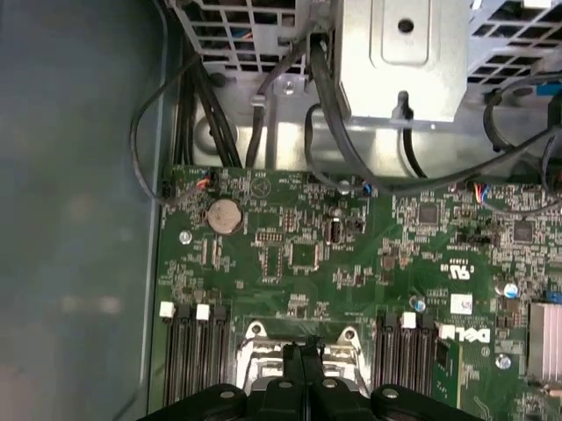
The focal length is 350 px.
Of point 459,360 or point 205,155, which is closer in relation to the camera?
point 459,360

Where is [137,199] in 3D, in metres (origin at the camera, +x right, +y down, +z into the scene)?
(-0.077, -0.009, 0.187)

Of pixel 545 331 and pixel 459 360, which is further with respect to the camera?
pixel 545 331

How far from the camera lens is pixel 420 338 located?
0.674 feet

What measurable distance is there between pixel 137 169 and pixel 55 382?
0.099 m

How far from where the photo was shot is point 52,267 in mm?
121

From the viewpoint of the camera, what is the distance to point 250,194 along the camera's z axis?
214 millimetres

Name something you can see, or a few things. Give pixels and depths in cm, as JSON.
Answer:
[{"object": "perforated metal drive cage", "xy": [240, 32], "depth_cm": 17.8}]

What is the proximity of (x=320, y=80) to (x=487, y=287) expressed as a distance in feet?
0.535

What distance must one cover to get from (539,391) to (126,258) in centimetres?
25.2

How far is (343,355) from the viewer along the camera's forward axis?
19.7 cm

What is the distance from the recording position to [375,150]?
0.228m

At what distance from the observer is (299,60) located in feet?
0.679

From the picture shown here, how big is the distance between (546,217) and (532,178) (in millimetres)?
27

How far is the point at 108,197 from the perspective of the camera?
15.7 centimetres

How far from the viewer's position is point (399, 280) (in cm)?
21.1

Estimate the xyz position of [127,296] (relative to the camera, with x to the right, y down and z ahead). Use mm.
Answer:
(-80, 43, 181)

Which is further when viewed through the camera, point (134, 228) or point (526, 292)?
point (526, 292)
